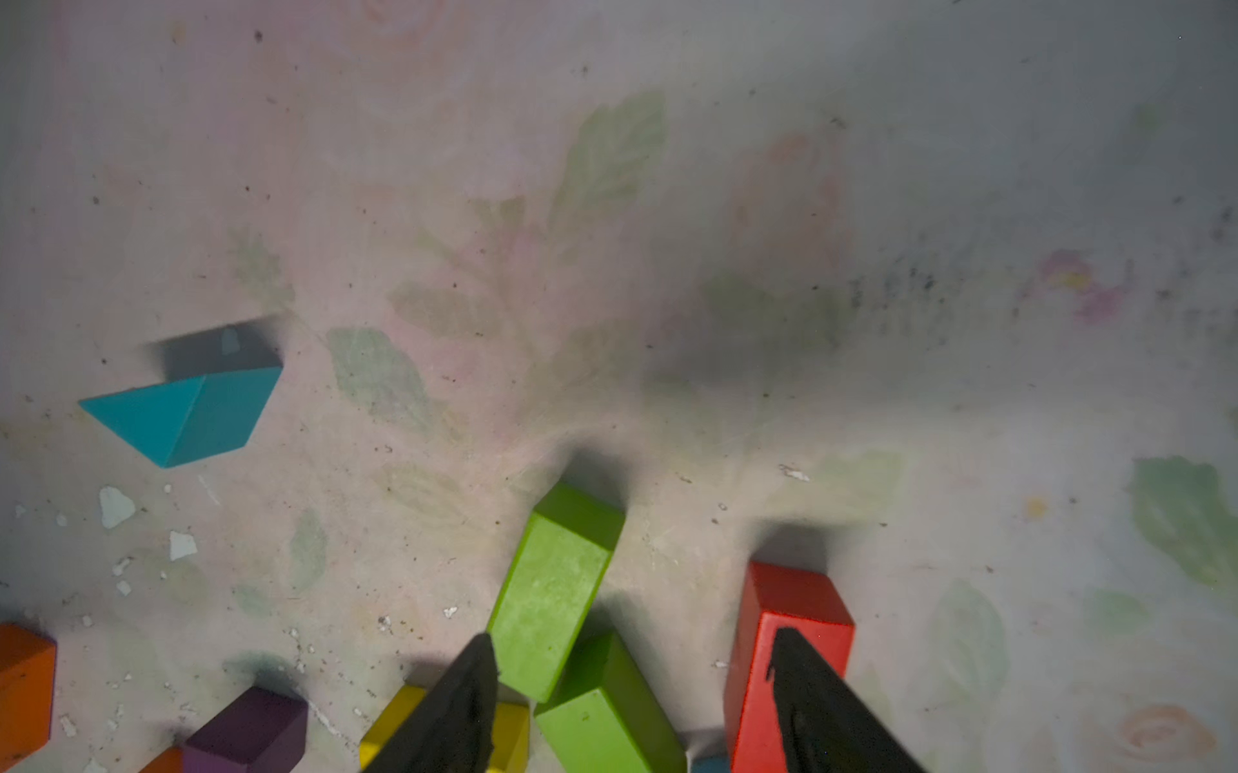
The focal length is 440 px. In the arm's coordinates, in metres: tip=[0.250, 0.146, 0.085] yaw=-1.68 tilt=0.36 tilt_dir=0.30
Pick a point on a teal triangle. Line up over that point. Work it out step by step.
Teal triangle: at (144, 414)
Going straight down, the gripper lands at: (651, 508)
Gap right in the picture: about -0.178 m
Gap up in the picture: about 0.034 m
Picture right, in the arm's axes = (cos(yaw), sin(yaw)) = (cos(-1.68), sin(-1.68)) = (-0.109, -0.994)
Picture up, in the arm's axes = (-sin(yaw), cos(yaw)) = (0.994, -0.109)
Move = gap right * picture right + gap up * picture up = -0.178 * (-0.109, -0.994) + 0.034 * (0.994, -0.109) = (0.053, 0.173) m
New position = tip + move = (0.250, 0.146) + (0.053, 0.173) = (0.303, 0.319) m
Distance to move = sqrt(0.053^2 + 0.173^2) = 0.181 m
Lined up to begin with (within 0.02 m)? 0.181 >= 0.02, so no
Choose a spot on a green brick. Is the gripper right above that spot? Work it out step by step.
Green brick: at (565, 551)
Going straight down, the gripper lands at: (651, 508)
Gap right in the picture: about -0.026 m
Gap up in the picture: about -0.004 m
Picture right, in the arm's axes = (cos(yaw), sin(yaw)) = (cos(-1.68), sin(-1.68)) = (-0.109, -0.994)
Picture up, in the arm's axes = (-sin(yaw), cos(yaw)) = (0.994, -0.109)
Move = gap right * picture right + gap up * picture up = -0.026 * (-0.109, -0.994) + (-0.004) * (0.994, -0.109) = (-0.001, 0.026) m
New position = tip + move = (0.250, 0.146) + (-0.001, 0.026) = (0.249, 0.172) m
Distance to move = sqrt((-0.001)^2 + 0.026^2) = 0.026 m
Lined up (within 0.02 m)? 0.026 >= 0.02, so no
